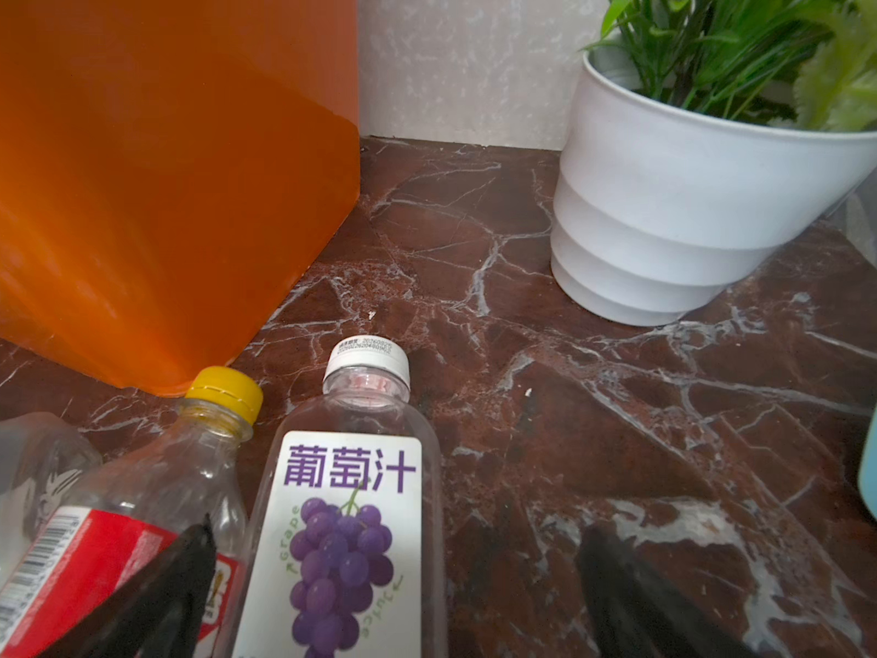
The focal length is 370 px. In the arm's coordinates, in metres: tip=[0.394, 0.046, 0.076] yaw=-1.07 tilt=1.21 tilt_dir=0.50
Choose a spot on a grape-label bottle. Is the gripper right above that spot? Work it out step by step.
Grape-label bottle: at (344, 588)
Where the gripper would land: (387, 570)
Gap right in the picture ≈ -0.014 m
Gap up in the picture ≈ -0.004 m
Picture right, in the arm's axes = (cos(yaw), sin(yaw)) = (cos(-1.07), sin(-1.07)) = (0.480, -0.877)
Picture up, in the arm's axes = (-sin(yaw), cos(yaw)) = (0.877, 0.480)
Move = gap right · picture right + gap up · picture up = -0.014 · (0.480, -0.877) + (-0.004) · (0.877, 0.480) = (-0.010, 0.010) m
Goal = tip + move = (0.394, 0.046) + (-0.010, 0.010) = (0.384, 0.056) m
Length of the move = √((-0.010)² + 0.010²) = 0.014 m
Lined up (within 0.02 m)? 0.014 < 0.02, so yes
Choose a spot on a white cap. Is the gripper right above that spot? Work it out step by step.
White cap: at (362, 350)
Where the gripper would land: (387, 570)
Gap right in the picture ≈ -0.011 m
Gap up in the picture ≈ 0.079 m
Picture right, in the arm's axes = (cos(yaw), sin(yaw)) = (cos(-1.07), sin(-1.07)) = (0.480, -0.877)
Picture up, in the arm's axes = (-sin(yaw), cos(yaw)) = (0.877, 0.480)
Move = gap right · picture right + gap up · picture up = -0.011 · (0.480, -0.877) + 0.079 · (0.877, 0.480) = (0.064, 0.048) m
Goal = tip + move = (0.394, 0.046) + (0.064, 0.048) = (0.458, 0.094) m
Length of the move = √(0.064² + 0.048²) = 0.080 m
Lined up (within 0.02 m)? 0.080 ≥ 0.02, so no
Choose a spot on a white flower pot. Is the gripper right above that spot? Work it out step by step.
White flower pot: at (684, 193)
Where the gripper would land: (387, 570)
Gap right in the picture ≈ 0.125 m
Gap up in the picture ≈ 0.116 m
Picture right, in the arm's axes = (cos(yaw), sin(yaw)) = (cos(-1.07), sin(-1.07)) = (0.480, -0.877)
Picture up, in the arm's axes = (-sin(yaw), cos(yaw)) = (0.877, 0.480)
Move = gap right · picture right + gap up · picture up = 0.125 · (0.480, -0.877) + 0.116 · (0.877, 0.480) = (0.162, -0.054) m
Goal = tip + move = (0.394, 0.046) + (0.162, -0.054) = (0.556, -0.008) m
Length of the move = √(0.162² + (-0.054)²) = 0.171 m
Lined up (within 0.02 m)? 0.171 ≥ 0.02, so no
